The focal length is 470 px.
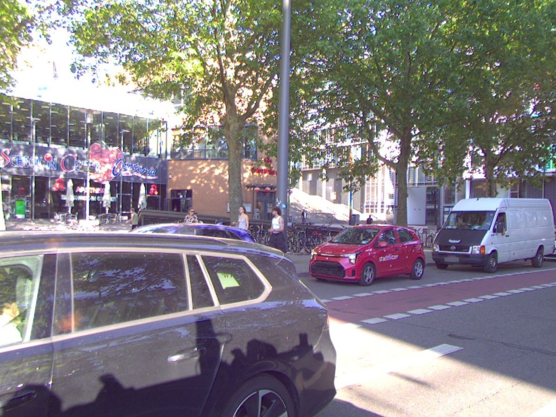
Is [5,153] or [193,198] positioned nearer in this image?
[5,153]

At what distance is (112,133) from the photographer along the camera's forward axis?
52137 mm

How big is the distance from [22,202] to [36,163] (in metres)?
3.27

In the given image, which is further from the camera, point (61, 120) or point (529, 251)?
point (61, 120)

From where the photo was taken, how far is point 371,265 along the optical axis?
1184 cm

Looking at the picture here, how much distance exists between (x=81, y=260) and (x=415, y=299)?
846cm

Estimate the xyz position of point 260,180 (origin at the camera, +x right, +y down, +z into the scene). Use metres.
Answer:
(-1.75, -2.60, 45.69)

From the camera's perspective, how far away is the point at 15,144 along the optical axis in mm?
36516

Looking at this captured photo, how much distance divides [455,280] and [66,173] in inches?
1386

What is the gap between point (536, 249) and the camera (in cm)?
1827

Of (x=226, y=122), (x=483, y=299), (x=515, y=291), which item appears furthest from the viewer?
(x=226, y=122)

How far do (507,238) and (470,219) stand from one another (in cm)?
153

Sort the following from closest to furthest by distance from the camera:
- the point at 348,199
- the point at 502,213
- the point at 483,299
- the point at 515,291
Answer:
1. the point at 483,299
2. the point at 515,291
3. the point at 502,213
4. the point at 348,199

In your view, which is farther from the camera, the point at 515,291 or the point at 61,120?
the point at 61,120

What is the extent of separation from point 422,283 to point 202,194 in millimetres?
34538

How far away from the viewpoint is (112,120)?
46.6 m

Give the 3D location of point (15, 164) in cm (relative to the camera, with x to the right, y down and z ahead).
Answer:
(-2110, -345, 3648)

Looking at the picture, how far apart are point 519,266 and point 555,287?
6.18 m

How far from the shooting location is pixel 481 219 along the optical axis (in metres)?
17.5

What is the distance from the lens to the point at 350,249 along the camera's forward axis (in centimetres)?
1167

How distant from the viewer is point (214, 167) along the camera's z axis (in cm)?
4482

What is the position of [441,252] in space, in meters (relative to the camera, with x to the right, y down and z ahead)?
(5.48, 1.43, 16.53)

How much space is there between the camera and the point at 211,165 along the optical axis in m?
44.8
